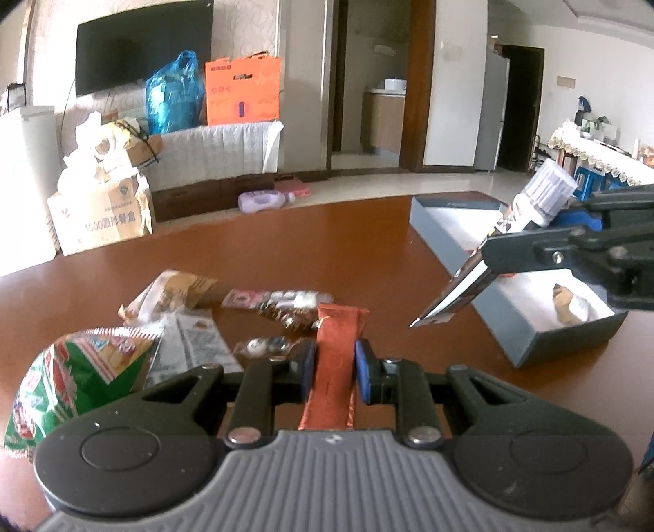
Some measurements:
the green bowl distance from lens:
Not found
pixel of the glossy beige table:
Not found
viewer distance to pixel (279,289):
30 cm
